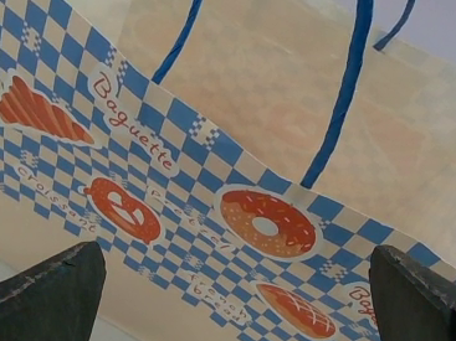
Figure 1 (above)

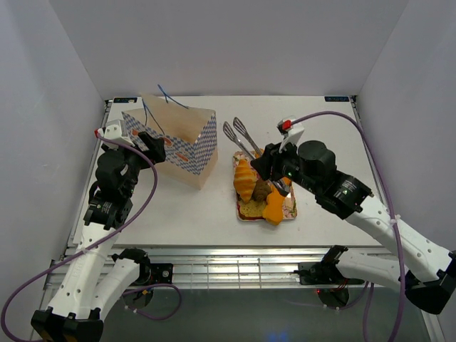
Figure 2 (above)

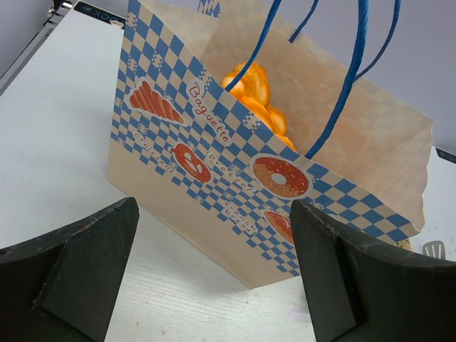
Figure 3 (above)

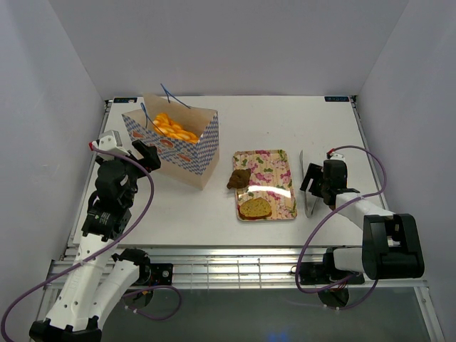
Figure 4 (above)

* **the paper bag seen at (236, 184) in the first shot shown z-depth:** 0.200m
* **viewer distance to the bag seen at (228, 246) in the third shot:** 0.368m
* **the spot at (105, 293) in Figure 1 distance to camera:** 0.374m
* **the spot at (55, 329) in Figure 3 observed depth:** 0.080m
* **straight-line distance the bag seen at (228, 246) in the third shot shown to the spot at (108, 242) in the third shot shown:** 0.270m
